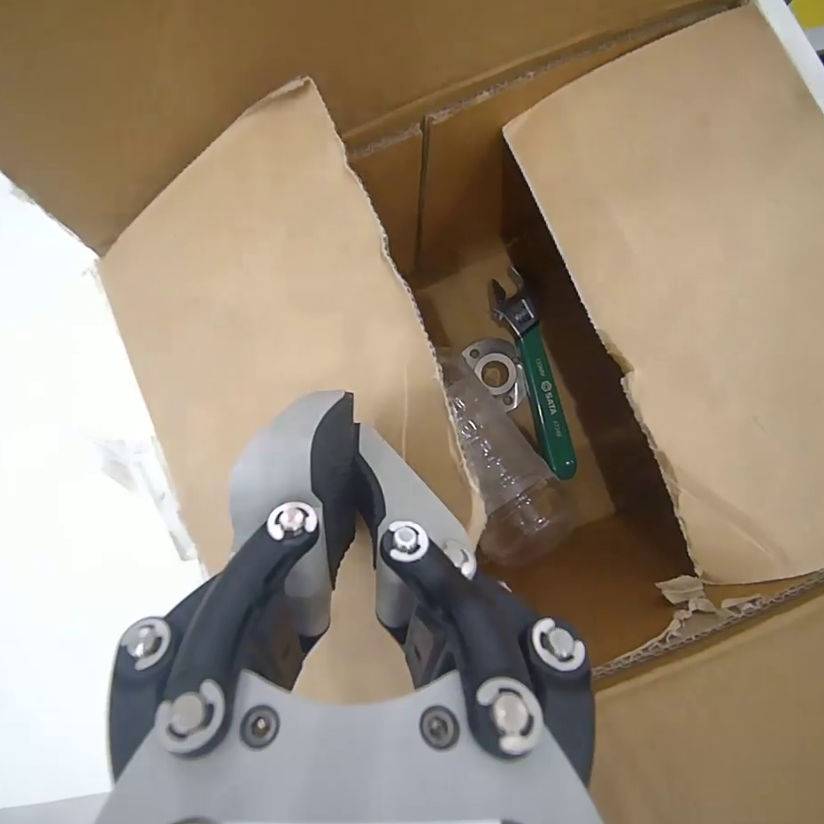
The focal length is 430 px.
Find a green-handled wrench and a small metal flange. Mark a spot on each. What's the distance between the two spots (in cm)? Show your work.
Green-handled wrench: at (542, 399), depth ≈ 30.3 cm
Small metal flange: at (497, 372), depth ≈ 31.6 cm
Gap in the image plane ≈ 3.5 cm
Depth gap = 31.6 − 30.3 = 1.3 cm
Total distance = √(gap in the image plane² + depth gap²) = √(3.5² + 1.3²) = 3.7 cm
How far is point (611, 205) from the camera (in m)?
0.161
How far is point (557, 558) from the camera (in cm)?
26.1
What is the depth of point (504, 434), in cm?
27.1
